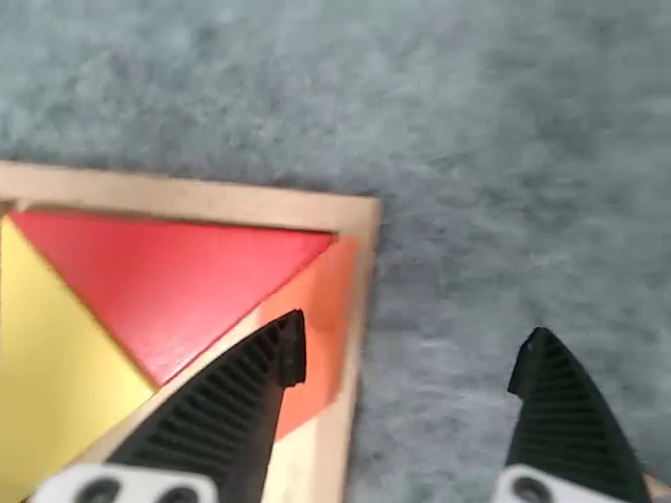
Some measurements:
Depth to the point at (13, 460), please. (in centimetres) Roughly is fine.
about 16 cm
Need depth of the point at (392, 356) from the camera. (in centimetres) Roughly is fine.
about 15 cm
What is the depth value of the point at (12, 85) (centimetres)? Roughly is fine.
about 15 cm
